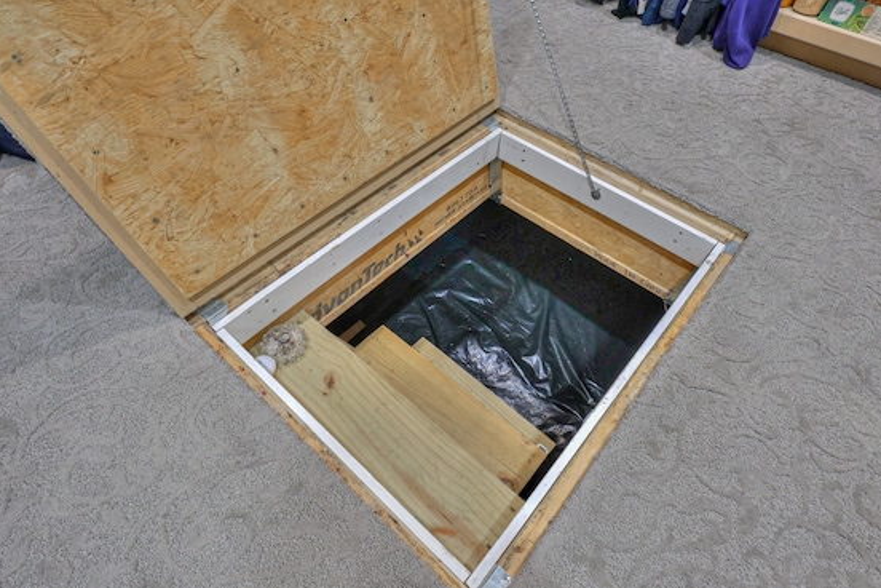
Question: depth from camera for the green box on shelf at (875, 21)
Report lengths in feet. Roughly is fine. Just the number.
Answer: 5

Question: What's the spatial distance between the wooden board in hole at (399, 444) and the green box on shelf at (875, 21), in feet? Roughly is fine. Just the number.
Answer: 6

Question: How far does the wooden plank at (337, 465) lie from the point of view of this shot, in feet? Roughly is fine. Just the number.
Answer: 4

